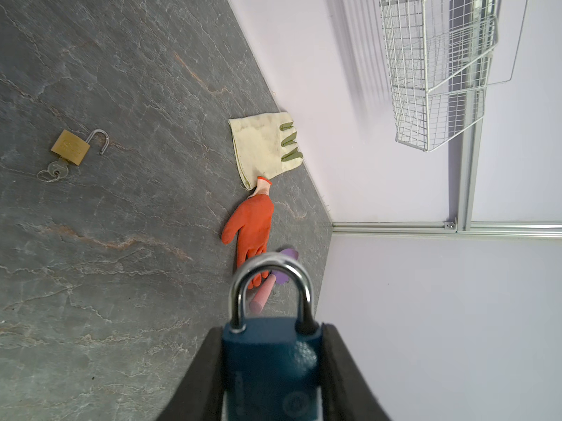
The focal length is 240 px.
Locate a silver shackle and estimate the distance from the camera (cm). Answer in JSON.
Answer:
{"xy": [272, 280], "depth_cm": 50.7}

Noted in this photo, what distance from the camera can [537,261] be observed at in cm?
65.5

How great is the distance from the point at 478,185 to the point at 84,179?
0.820 m

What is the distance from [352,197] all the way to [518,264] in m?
0.451

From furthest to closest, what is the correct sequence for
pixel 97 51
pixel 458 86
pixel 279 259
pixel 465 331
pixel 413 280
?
pixel 413 280
pixel 465 331
pixel 458 86
pixel 97 51
pixel 279 259

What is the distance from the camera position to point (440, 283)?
71.1cm

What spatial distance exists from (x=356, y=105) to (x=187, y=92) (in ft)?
1.300

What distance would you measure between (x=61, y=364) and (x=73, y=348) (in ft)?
0.045

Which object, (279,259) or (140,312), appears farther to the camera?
(140,312)

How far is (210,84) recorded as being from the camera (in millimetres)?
396

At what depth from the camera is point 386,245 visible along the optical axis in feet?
2.760

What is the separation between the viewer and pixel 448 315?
2.171 feet

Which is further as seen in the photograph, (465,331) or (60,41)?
(465,331)

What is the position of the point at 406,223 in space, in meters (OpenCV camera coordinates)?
(0.425, 0.040, 0.836)

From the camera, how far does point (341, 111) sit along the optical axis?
23.32 inches

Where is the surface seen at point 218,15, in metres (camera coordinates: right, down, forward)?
(-0.114, -0.330, 0.416)

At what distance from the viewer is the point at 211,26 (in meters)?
0.400

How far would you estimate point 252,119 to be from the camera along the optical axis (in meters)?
0.474

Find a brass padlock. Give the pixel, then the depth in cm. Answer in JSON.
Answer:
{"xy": [70, 146], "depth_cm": 22.1}

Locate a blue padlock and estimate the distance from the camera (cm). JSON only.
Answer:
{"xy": [270, 360], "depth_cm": 8.3}
